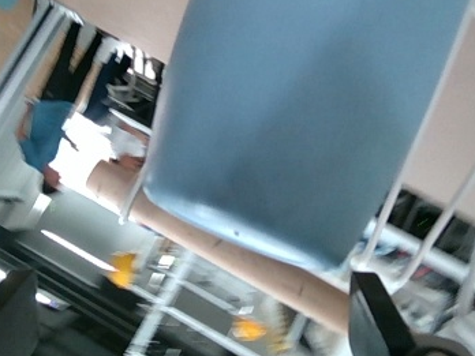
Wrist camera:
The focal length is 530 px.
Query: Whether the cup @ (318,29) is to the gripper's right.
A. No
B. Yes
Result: B
